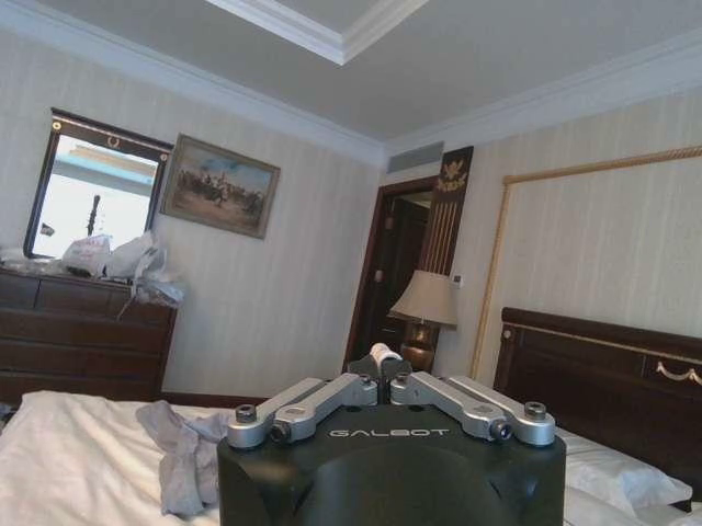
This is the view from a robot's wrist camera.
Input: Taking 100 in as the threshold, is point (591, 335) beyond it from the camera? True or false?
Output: False.
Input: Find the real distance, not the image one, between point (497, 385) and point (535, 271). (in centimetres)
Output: The distance is about 66.1 cm.
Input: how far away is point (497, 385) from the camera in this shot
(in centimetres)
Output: Approximately 235.9 cm.
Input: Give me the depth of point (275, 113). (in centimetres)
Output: That's 353.0 cm.
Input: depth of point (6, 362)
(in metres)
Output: Somewhere near 2.368 m.
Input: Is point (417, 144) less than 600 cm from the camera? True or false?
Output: True.
